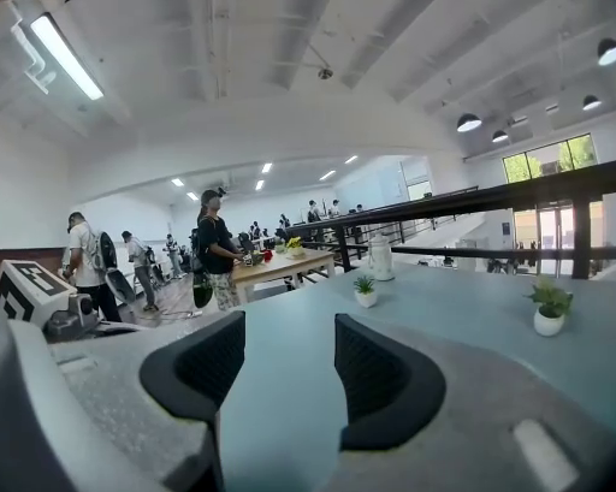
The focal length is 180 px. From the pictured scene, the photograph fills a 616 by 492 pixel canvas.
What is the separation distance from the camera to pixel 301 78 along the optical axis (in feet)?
8.304

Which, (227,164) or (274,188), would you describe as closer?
(227,164)

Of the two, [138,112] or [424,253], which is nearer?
[424,253]

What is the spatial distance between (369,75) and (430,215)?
398.8 cm

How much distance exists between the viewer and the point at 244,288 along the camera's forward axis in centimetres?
123.2

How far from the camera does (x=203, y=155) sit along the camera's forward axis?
235.1 cm

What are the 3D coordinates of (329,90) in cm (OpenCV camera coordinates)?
(51.0, -316.2, 299.2)

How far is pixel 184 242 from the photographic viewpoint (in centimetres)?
478.3

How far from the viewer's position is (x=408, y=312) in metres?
0.455

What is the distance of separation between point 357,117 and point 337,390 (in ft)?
14.209

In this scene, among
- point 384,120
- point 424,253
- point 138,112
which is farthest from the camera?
point 384,120

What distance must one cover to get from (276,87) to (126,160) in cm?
295.2

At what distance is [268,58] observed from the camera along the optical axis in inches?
75.39

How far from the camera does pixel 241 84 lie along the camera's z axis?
7.538ft

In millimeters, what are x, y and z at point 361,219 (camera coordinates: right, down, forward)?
(359, -172, 1194)

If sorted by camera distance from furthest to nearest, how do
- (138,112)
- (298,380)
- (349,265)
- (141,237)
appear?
(141,237) → (138,112) → (349,265) → (298,380)

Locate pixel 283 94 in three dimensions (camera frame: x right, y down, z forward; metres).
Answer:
(-0.404, -2.811, 2.704)

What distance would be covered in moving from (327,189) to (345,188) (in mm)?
571

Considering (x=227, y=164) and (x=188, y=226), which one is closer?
(x=227, y=164)

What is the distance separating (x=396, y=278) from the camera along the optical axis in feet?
2.246

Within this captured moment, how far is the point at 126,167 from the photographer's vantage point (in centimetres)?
191.6

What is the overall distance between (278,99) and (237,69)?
92.6cm

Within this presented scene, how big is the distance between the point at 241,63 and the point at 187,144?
154.9 centimetres
